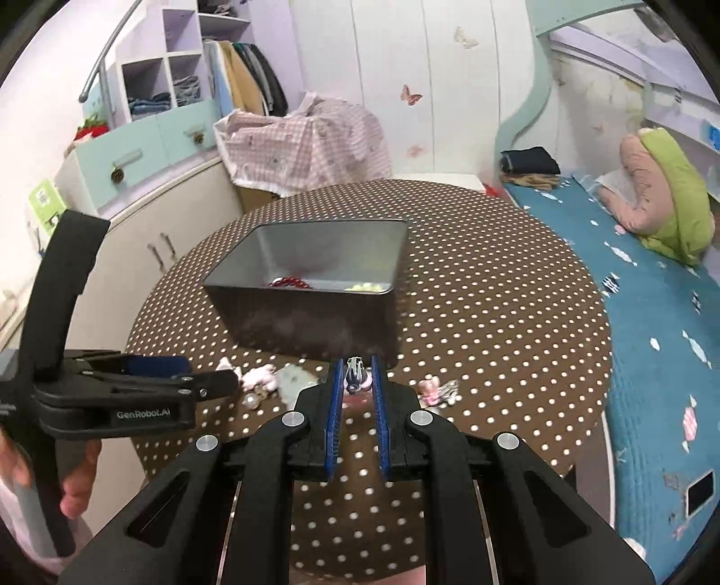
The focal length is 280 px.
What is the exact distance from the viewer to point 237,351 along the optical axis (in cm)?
22.5

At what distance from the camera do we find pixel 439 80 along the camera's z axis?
1.169 m

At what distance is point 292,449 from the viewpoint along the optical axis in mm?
65

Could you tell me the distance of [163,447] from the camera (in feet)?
0.506

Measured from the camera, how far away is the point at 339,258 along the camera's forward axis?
257mm

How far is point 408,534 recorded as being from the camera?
4.15 inches

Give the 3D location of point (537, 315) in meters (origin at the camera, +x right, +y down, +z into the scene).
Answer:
(0.158, 0.014, 0.204)

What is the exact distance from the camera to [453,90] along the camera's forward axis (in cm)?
118.6

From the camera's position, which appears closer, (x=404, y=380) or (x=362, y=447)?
(x=362, y=447)

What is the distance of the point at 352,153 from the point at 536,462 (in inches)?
50.37

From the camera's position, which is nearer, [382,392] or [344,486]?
[382,392]

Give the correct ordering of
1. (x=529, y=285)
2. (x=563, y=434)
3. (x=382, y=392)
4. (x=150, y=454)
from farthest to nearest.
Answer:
(x=529, y=285)
(x=150, y=454)
(x=563, y=434)
(x=382, y=392)

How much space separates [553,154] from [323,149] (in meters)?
1.426

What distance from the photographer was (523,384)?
0.161 metres

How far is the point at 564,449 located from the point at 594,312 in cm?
14.6

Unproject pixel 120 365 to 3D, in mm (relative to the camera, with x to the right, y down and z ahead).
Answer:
(-175, 49, 148)

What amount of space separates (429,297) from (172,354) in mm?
256

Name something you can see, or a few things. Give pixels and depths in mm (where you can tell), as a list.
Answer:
- small pink hair clip [355,375]: 122 mm
- blue sheet [653,342]
- cabinet [149,243]: 725 mm
- phone [699,493]
